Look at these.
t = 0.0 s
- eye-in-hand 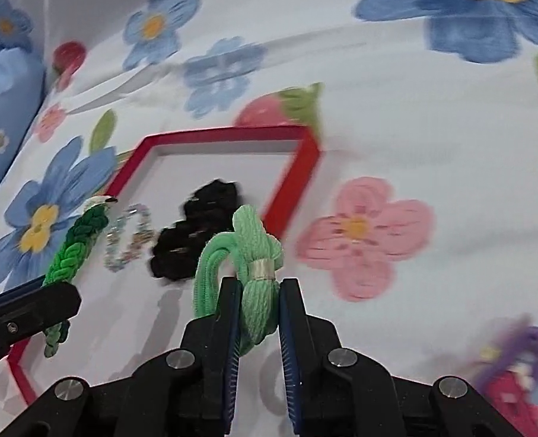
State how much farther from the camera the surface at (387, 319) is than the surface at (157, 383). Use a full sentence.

Compared with the surface at (157, 383), the surface at (387, 319) is farther from the lens by 10.8 cm.

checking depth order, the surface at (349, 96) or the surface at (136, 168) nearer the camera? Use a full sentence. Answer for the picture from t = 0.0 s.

Comparing how far the surface at (349, 96) and the surface at (136, 168) are from the camera, the nearer is the surface at (349, 96).

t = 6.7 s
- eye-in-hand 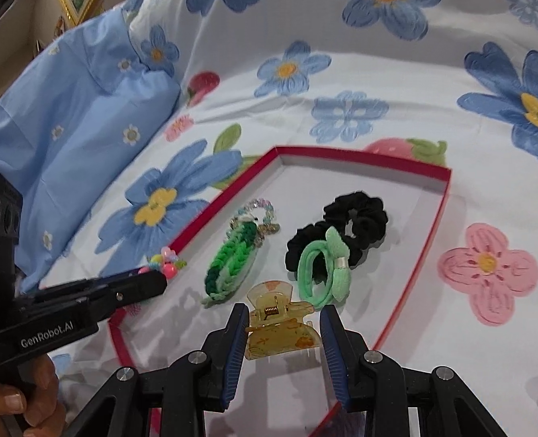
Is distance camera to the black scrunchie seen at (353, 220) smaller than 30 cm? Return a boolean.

True

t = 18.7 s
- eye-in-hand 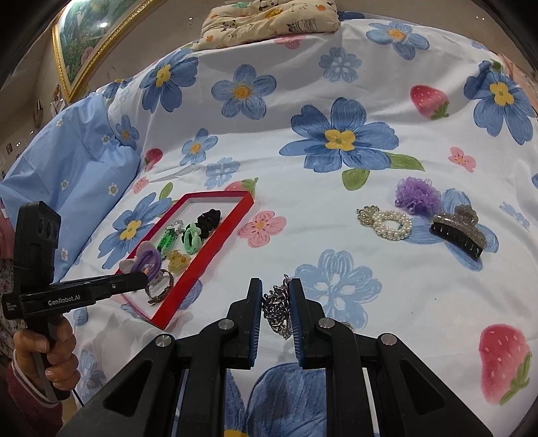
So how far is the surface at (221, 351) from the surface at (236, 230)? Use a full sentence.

The distance from the surface at (221, 351) to the surface at (236, 230) is 30.0 cm.

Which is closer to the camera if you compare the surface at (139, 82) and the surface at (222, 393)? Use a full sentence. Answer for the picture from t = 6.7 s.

In the comparison between the surface at (139, 82) and the surface at (222, 393), the closer to the camera is the surface at (222, 393).

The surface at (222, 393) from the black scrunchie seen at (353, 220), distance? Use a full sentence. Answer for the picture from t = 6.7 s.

The vector from the surface at (222, 393) to the black scrunchie seen at (353, 220) has a length of 15.5 cm.

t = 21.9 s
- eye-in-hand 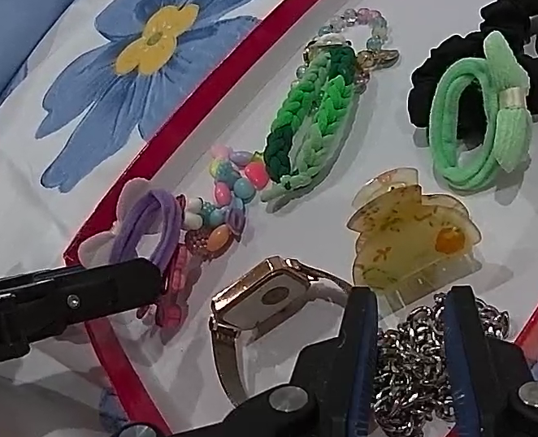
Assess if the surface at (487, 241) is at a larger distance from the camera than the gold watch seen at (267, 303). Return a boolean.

False

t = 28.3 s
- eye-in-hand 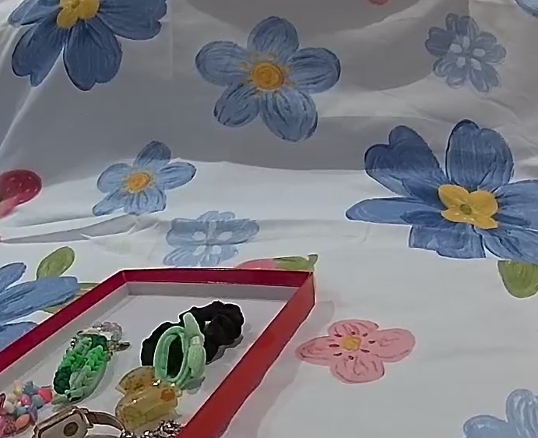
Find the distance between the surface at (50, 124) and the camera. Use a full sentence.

The distance between the lens and the surface at (50, 124) is 68.4 cm.

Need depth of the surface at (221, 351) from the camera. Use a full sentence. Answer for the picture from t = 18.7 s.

The distance from the camera to the surface at (221, 351) is 6.5 cm.

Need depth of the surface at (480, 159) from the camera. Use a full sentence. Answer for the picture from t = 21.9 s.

The camera is separated from the surface at (480, 159) by 15.6 cm.

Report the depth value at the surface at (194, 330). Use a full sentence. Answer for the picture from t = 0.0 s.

The surface at (194, 330) sits 9.6 cm from the camera.

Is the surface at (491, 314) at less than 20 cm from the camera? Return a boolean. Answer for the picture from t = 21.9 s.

True

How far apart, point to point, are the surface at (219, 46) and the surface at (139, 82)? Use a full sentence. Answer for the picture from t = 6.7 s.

The actual distance between the surface at (219, 46) and the surface at (139, 82) is close to 26.8 cm.

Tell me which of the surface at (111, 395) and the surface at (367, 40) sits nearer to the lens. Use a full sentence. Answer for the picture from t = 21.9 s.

Between the surface at (111, 395) and the surface at (367, 40), the one more in the foreground is the surface at (111, 395).

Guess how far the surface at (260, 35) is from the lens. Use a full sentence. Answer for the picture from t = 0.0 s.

The depth at the surface at (260, 35) is 36.6 cm.

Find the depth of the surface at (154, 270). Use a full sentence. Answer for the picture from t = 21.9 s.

The camera is separated from the surface at (154, 270) by 19.7 cm.

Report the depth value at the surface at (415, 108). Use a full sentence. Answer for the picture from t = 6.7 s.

Measured from the camera, the surface at (415, 108) is 25.1 cm away.

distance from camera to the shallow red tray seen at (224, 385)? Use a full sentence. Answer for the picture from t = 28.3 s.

The depth at the shallow red tray seen at (224, 385) is 26.2 cm.

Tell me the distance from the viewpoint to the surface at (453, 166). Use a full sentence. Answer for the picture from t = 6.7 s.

The depth at the surface at (453, 166) is 18.3 cm.

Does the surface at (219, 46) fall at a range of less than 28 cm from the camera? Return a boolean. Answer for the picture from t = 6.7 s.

False

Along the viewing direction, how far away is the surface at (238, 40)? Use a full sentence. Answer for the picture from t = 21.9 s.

The camera's distance to the surface at (238, 40) comes out to 29.3 cm.

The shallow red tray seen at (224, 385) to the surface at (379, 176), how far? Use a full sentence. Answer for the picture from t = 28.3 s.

A straight line from the shallow red tray seen at (224, 385) to the surface at (379, 176) would be 40.8 cm long.

